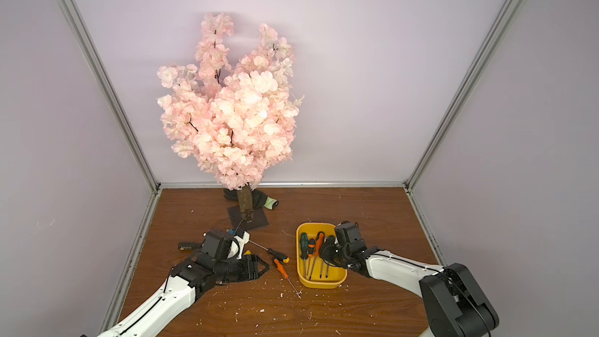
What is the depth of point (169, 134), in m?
0.62
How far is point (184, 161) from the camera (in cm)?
73.8
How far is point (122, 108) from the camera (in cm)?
98.0
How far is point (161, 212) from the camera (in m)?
1.16
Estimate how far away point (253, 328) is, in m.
0.84
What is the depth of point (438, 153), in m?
1.08
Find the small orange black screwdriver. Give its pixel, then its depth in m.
(311, 245), 1.003 m
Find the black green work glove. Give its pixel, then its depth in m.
(260, 200), 1.157 m
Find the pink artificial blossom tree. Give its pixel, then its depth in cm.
(237, 118), 62.3 cm
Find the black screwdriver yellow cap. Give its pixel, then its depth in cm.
(286, 260), 96.6 cm
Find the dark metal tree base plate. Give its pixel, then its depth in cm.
(258, 220), 111.3 cm
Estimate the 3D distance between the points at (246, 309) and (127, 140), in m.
0.78
